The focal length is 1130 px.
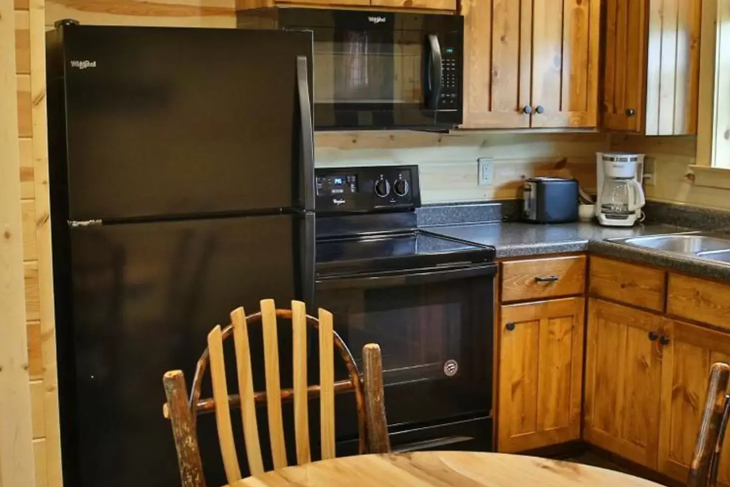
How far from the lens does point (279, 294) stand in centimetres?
345

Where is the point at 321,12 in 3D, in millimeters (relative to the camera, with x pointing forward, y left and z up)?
(3801, 145, 778)

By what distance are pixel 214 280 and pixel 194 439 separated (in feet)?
3.90

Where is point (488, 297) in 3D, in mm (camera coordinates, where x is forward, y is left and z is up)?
(3942, -436, -190)

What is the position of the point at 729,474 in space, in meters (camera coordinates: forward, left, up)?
(3.61, -1.19, -0.75)

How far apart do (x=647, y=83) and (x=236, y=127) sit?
177 cm

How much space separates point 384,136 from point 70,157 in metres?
1.50

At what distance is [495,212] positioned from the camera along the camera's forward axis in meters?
4.62

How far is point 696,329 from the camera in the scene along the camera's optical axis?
367cm

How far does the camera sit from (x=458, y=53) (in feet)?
13.4

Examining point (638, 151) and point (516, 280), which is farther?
point (638, 151)

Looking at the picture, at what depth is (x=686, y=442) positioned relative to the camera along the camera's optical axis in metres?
3.75

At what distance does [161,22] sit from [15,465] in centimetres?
157

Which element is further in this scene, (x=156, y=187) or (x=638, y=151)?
(x=638, y=151)

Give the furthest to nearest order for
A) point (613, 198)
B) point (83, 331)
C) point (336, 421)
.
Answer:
point (613, 198) > point (336, 421) > point (83, 331)

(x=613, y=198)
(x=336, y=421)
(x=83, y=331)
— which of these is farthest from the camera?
(x=613, y=198)

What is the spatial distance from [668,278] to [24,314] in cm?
206

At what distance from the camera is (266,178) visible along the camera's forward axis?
3.38 meters

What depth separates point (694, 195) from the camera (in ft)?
14.7

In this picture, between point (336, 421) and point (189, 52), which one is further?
point (336, 421)

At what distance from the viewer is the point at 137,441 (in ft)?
10.9

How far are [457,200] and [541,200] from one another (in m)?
0.34

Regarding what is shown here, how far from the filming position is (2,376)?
3.10 metres
